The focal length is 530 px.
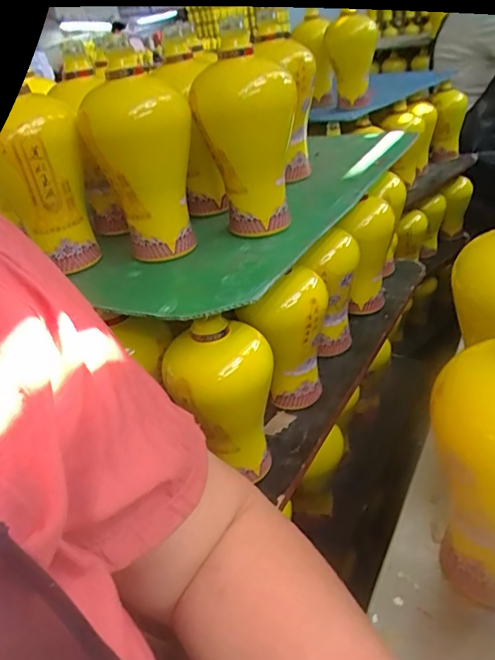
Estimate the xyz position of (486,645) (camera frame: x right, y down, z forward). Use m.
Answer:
(0.150, 0.198, 0.331)

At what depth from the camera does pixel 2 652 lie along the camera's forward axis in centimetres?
18.1

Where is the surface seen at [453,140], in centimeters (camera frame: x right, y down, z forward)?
(39.8, -36.6, 102.2)

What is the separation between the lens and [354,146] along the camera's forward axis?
79.4cm

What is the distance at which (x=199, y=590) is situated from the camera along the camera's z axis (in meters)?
0.287

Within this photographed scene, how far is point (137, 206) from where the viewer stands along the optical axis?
1.670ft

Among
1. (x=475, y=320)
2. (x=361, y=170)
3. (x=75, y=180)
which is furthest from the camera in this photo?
(x=361, y=170)

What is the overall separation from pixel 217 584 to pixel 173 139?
0.374 m

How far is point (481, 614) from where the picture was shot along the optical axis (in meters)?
0.348

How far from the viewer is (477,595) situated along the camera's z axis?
1.156 ft

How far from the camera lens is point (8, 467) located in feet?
0.631

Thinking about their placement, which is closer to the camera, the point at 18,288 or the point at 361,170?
the point at 18,288

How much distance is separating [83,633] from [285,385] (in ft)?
1.460

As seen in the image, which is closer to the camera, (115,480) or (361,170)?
(115,480)

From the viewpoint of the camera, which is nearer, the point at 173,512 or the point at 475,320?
the point at 173,512

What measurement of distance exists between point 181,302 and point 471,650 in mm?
331

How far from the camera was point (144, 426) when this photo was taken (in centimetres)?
26.0

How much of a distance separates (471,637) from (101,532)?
0.253 metres

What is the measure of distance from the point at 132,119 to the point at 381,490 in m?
0.741

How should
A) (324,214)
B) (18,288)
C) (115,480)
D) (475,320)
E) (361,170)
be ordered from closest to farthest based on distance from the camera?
1. (18,288)
2. (115,480)
3. (475,320)
4. (324,214)
5. (361,170)

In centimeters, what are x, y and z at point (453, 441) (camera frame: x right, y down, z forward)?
(11.9, 6.4, 30.5)

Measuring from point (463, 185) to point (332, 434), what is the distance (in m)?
0.739

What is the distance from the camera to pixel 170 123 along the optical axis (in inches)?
18.82
